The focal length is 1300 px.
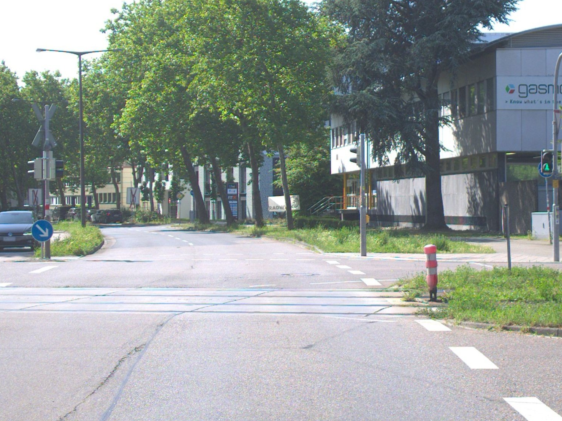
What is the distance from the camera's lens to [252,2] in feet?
180

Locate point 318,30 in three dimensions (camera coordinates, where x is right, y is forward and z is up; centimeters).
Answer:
(157, 5481, 752)

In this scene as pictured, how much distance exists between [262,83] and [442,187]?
10.6 m

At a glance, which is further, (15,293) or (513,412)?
(15,293)

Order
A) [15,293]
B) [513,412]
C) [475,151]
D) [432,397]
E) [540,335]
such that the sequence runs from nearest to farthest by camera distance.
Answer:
[513,412] < [432,397] < [540,335] < [15,293] < [475,151]

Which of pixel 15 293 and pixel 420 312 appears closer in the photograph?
pixel 420 312

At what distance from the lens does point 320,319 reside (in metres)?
16.4

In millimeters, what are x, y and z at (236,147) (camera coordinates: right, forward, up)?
(-2666, 77659, 3717)

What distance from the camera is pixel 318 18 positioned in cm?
5571

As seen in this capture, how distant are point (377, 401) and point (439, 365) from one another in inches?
77.1

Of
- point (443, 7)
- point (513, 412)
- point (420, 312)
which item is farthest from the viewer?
point (443, 7)

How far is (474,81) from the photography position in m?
64.9

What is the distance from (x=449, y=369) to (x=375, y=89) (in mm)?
50466

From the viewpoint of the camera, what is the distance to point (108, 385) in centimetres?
1051

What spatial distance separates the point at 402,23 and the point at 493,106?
243 inches

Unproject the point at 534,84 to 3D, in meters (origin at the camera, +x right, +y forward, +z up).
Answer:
(11.59, 59.37, 5.73)

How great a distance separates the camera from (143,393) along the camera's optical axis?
33.6 ft

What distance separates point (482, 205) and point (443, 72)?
7.57 metres

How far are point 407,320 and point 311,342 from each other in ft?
9.75

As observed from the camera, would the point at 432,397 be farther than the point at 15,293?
No

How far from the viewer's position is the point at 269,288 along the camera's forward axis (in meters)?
23.0

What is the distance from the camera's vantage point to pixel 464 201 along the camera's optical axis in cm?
6829

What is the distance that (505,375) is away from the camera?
36.0ft
